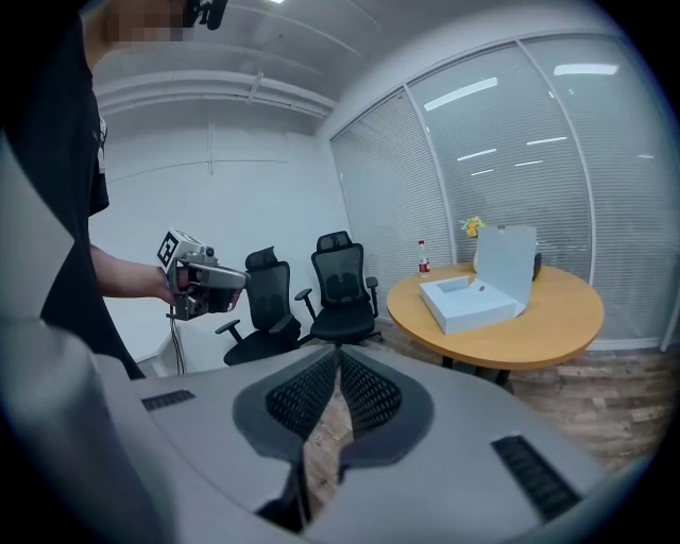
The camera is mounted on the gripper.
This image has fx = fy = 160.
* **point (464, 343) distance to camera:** 0.33 m
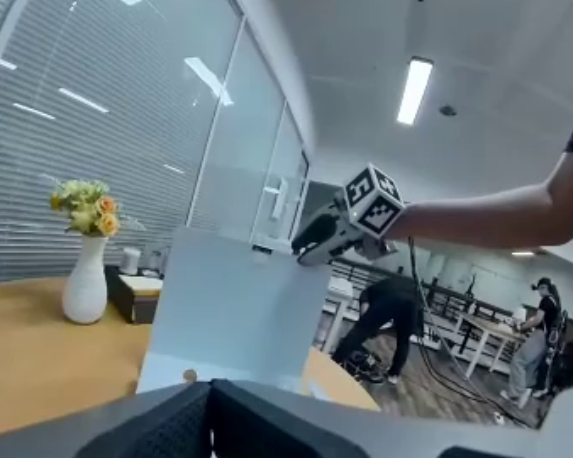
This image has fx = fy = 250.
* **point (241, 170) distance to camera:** 1.91 m
